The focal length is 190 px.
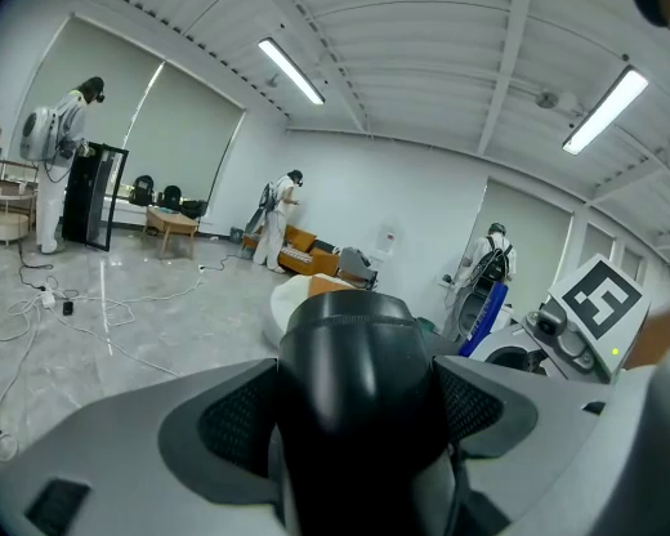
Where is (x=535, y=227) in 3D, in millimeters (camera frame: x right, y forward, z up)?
(3122, 2082, 649)

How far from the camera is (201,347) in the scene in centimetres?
115.3

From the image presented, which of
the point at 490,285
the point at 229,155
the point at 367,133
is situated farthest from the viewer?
the point at 229,155

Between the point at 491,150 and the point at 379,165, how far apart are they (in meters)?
1.876

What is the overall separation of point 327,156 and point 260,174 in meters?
1.626

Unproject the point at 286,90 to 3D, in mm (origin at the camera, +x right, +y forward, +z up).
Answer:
(-978, 2779, 3169)

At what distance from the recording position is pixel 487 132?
5.574 ft

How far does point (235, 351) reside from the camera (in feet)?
4.094

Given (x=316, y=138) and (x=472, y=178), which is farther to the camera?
(x=316, y=138)

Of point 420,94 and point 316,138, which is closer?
point 420,94

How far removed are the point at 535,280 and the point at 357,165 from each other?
3.653 meters

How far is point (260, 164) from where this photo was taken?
4.006 m

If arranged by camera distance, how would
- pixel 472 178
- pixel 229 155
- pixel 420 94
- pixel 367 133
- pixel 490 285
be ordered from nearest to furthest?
pixel 490 285, pixel 420 94, pixel 472 178, pixel 367 133, pixel 229 155

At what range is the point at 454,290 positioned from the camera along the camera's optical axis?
2.026 metres

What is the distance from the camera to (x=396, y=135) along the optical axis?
2.800 meters

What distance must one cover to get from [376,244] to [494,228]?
1.794m

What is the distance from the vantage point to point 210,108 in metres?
2.712

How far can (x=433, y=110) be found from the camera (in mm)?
2019

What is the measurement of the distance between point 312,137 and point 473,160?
10.623 ft

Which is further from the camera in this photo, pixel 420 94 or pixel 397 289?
pixel 397 289

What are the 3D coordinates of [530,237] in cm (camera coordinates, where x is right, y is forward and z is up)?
(302.8, 213.4, 47.9)

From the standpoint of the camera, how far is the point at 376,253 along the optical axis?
316.9 centimetres

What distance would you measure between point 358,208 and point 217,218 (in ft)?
9.539
